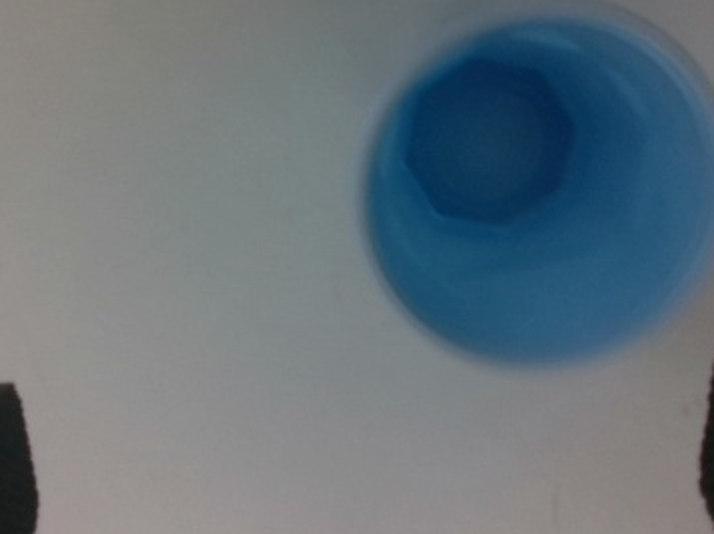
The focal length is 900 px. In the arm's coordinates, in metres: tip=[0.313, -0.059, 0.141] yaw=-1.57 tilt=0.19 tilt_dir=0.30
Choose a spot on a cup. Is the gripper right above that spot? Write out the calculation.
Cup: at (551, 186)
Going straight down, the gripper lands at: (373, 226)
Gap right in the image ≈ 0.048 m
Gap up in the image ≈ 0.010 m
Image right, in the arm's axes = (cos(yaw), sin(yaw)) = (cos(-1.57), sin(-1.57)) = (0.001, -1.000)
Image up, in the arm's axes = (-sin(yaw), cos(yaw)) = (1.000, 0.001)
Move = gap right * image right + gap up * image up = 0.048 * (0.001, -1.000) + 0.010 * (1.000, 0.001) = (0.010, -0.048) m
Goal = tip + move = (0.313, -0.059) + (0.010, -0.048) = (0.323, -0.107) m
Length of the move = sqrt(0.010^2 + (-0.048)^2) = 0.049 m
Lined up (within 0.02 m)? 0.049 >= 0.02, so no
